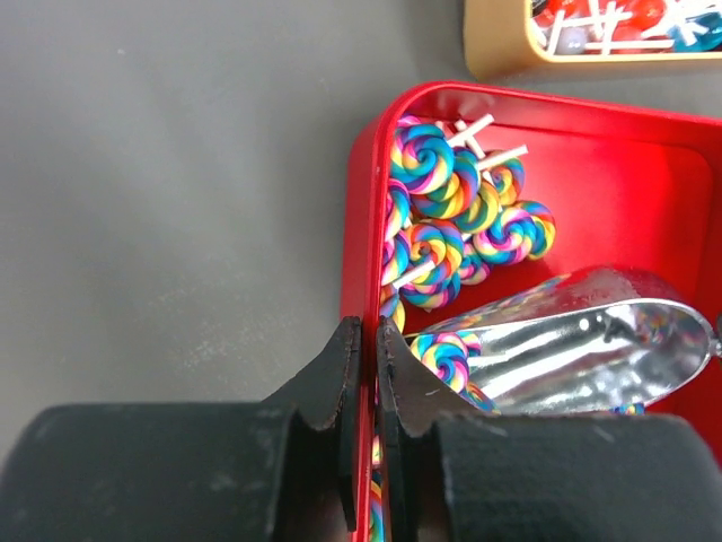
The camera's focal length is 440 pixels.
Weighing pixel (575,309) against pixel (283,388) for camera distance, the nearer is pixel (283,388).
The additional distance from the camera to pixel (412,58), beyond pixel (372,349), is 2.8 in.
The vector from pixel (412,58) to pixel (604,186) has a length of 4.2 in.
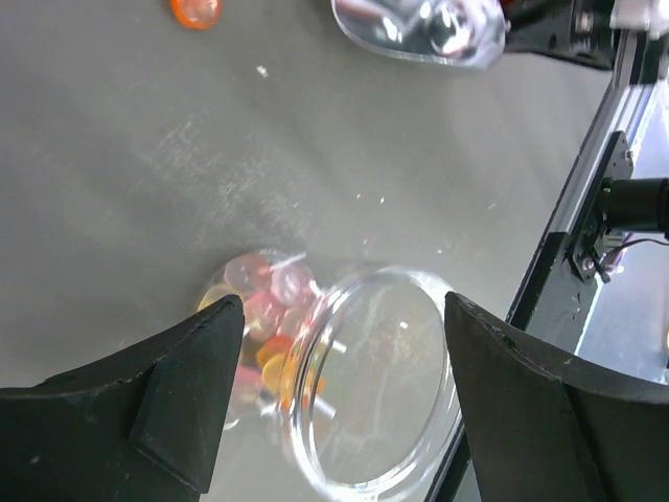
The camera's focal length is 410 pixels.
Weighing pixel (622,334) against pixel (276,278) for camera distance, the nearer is pixel (276,278).
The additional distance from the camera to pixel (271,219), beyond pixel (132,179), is 1.7 in.
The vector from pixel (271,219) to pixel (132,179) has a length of 2.7 in.
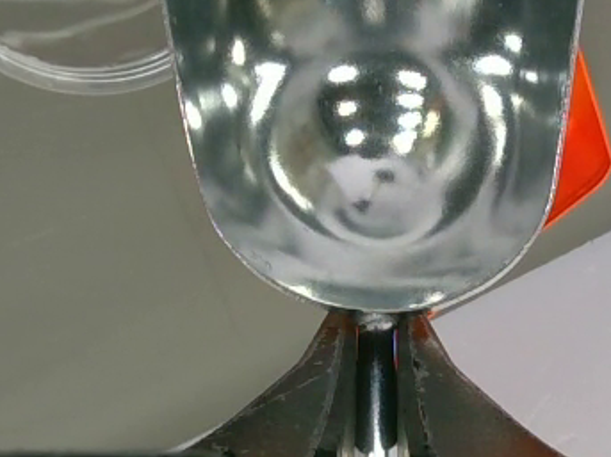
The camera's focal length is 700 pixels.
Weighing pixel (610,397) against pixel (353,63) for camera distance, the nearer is pixel (353,63).
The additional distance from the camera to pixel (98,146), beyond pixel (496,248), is 9.0 in.
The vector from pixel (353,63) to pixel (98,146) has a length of 10.3 in.
